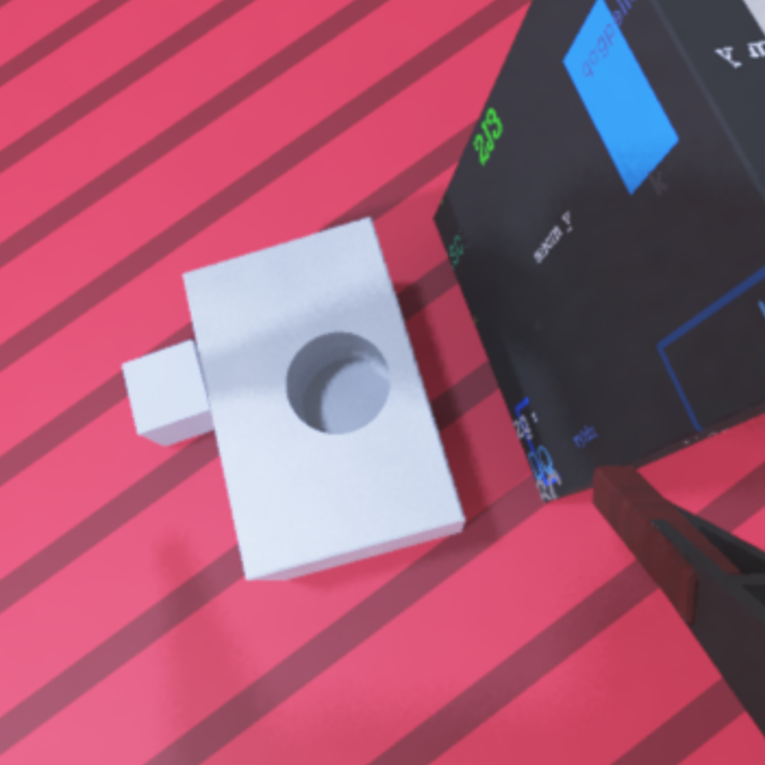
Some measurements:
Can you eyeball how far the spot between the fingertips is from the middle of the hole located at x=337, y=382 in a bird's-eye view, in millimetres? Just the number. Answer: 28
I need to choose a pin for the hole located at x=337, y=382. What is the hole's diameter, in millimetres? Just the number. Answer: 23
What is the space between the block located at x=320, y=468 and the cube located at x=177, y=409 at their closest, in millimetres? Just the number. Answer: 6
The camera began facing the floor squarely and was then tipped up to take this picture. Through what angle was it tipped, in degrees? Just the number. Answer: 15
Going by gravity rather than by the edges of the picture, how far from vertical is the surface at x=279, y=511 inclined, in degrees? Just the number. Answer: 90
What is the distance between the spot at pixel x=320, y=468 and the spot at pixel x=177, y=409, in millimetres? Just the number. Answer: 49
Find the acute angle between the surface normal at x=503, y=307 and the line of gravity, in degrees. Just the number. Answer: 75
